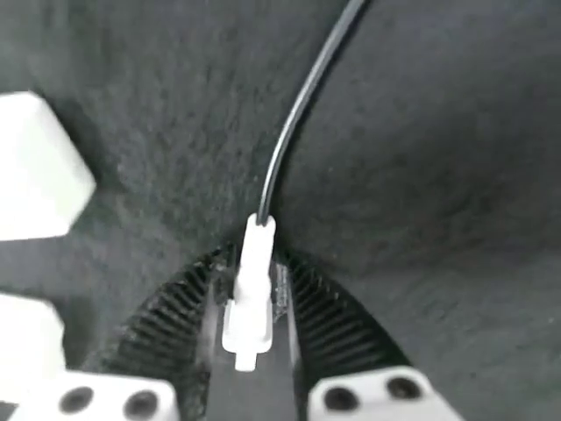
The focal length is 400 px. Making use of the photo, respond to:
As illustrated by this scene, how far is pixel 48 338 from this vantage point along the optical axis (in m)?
0.14

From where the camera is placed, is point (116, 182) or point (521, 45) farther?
point (116, 182)

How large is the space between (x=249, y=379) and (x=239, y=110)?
0.378ft

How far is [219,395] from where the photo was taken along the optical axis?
6.67 inches

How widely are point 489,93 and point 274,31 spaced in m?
0.04

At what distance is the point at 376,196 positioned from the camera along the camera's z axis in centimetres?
9.8

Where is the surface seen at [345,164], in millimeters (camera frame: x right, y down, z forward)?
(16, -9, 93)

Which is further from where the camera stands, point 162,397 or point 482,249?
point 482,249

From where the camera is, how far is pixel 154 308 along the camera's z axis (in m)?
0.10

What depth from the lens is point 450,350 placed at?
13.4 cm

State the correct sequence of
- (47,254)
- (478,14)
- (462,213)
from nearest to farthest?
(478,14) → (462,213) → (47,254)

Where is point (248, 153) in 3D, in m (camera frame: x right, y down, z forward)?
(-0.006, -0.012, 0.094)

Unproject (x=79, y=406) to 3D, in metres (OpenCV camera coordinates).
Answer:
(-0.037, 0.038, 0.074)

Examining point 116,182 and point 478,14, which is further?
point 116,182

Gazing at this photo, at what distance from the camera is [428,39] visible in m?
0.07

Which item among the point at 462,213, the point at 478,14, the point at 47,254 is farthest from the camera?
the point at 47,254

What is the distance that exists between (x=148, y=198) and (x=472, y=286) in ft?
0.31

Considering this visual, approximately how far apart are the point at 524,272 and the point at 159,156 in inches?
3.99

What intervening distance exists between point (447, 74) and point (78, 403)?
0.311 ft

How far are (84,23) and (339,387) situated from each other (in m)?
0.09

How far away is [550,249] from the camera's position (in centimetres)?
10.3

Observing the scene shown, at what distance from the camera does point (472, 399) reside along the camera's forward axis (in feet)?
0.50

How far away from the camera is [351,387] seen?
0.249ft
